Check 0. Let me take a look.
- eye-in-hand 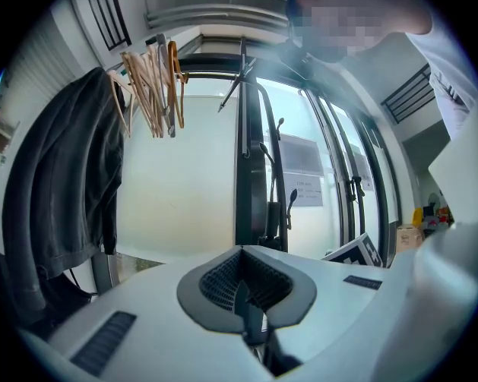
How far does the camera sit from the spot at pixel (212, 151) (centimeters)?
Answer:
65.9
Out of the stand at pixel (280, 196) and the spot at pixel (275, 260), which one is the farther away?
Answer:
stand at pixel (280, 196)
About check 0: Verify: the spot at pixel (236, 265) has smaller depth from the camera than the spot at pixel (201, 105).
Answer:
yep
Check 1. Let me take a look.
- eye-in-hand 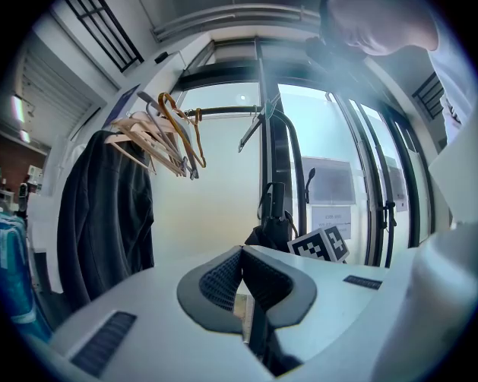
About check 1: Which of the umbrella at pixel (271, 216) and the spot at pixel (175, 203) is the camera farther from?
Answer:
spot at pixel (175, 203)
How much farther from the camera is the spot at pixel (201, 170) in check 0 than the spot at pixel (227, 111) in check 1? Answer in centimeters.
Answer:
23.5
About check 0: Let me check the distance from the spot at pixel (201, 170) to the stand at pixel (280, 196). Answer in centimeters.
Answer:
47.9
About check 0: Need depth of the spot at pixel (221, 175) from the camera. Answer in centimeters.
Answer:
63.4
